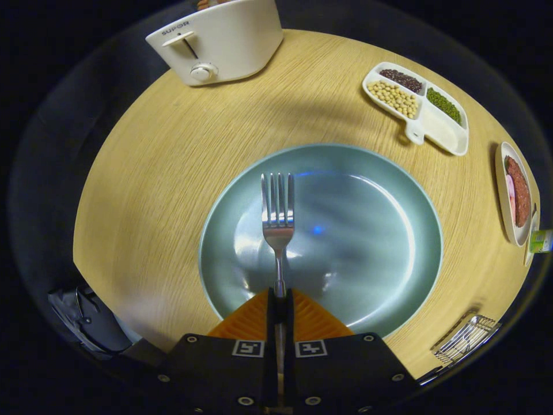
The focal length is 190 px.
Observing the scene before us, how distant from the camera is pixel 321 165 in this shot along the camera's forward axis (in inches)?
6.25

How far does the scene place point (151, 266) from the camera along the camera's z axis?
191 millimetres

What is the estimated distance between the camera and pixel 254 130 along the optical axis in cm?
19.5

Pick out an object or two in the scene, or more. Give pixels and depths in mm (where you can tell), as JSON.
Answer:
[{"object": "toaster", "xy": [219, 40]}, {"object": "plate", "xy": [369, 173], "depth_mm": 152}, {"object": "holder", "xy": [466, 339]}, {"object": "table", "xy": [156, 190], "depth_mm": 201}, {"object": "fork", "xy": [277, 216]}]

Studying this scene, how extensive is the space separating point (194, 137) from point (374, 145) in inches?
8.32

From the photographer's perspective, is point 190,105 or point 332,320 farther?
point 190,105

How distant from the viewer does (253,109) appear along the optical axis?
20.0 cm

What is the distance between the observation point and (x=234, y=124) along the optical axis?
0.199 m

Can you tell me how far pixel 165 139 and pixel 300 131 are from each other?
18.0 centimetres

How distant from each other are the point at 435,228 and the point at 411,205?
0.035 m

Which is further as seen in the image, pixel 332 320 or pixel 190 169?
pixel 190 169

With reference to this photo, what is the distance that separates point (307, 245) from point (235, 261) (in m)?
0.068

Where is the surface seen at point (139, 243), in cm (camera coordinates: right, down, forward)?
(-18.2, 5.2, 19.7)

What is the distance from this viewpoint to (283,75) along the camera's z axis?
0.206m

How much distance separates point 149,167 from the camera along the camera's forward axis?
207mm

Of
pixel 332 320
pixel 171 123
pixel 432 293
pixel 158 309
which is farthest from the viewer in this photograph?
pixel 171 123

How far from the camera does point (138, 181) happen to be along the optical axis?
20.8 cm

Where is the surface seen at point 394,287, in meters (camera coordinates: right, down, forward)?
(0.117, 0.090, 0.144)
